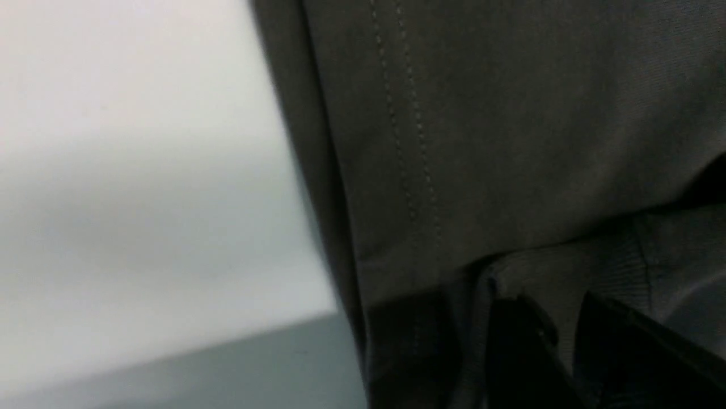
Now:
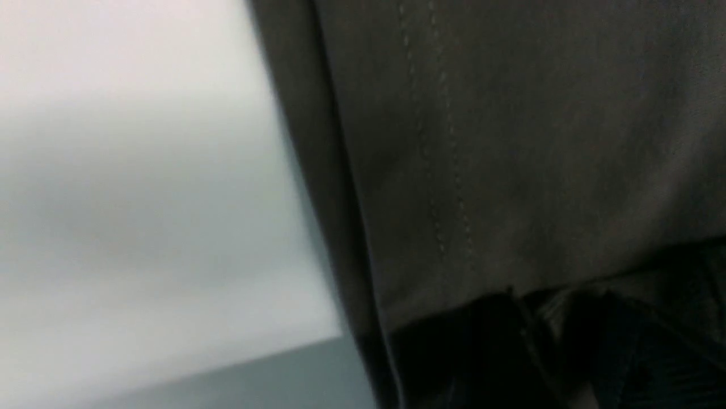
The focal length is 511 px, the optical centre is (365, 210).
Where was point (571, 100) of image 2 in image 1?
[517, 93]
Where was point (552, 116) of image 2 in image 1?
[501, 106]
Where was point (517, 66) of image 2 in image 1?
[471, 65]
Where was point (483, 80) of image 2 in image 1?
[443, 76]
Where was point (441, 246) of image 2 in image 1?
[411, 212]
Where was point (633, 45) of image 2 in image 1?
[568, 47]
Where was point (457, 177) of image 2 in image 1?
[423, 155]
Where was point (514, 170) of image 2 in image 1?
[471, 150]
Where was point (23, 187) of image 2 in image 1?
[76, 158]
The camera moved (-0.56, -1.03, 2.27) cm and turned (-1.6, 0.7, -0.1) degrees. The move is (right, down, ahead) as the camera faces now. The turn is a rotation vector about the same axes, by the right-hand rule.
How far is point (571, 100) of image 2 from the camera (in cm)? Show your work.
In image 1: (517, 93)
Lens distortion: small
With the camera's turn undone = (517, 93) rotated by (1.6, -0.7, 0.1) degrees = (511, 79)
Parallax in x = 511 − 571 = -60 px
Pixels from centre = 511 − 365 = 146 px
Depth = (focal length × move right − pixels from centre × move ahead) / parallax = (511 × (-0.56) − 146 × 2.27) / (-60) = (-286.16 − 331.42) / (-60) = -617.58 / (-60) = 10.3 cm
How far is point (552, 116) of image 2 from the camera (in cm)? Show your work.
In image 1: (501, 106)
Lens distortion: small
With the camera's turn undone = (501, 106) rotated by (1.6, -0.7, 0.1) degrees = (495, 92)
Parallax in x = 495 − 552 = -57 px
Pixels from centre = 495 − 365 = 130 px
Depth = (focal length × move right − pixels from centre × move ahead) / parallax = (511 × (-0.56) − 130 × 2.27) / (-57) = (-286.16 − 295.1) / (-57) = -581.26 / (-57) = 10.2 cm
